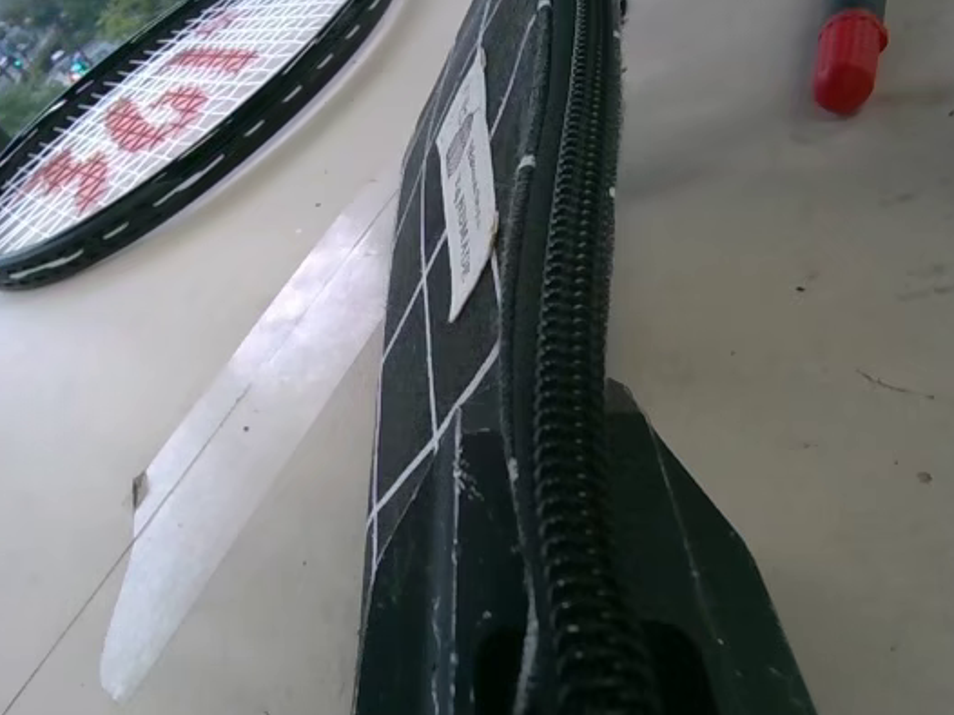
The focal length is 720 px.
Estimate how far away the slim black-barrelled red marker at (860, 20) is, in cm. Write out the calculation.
True size ≈ 1.4 cm
Edges: (827, 15), (881, 23)
Size in the image = √((881 − 827)² + (23 − 15)²) = 55 px
Depth = focal length × true size ÷ size in the image = 720 × 1.4 ÷ 55 = 18.3 cm
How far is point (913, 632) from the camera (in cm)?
10.7
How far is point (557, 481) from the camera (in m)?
0.061
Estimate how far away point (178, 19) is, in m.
0.514
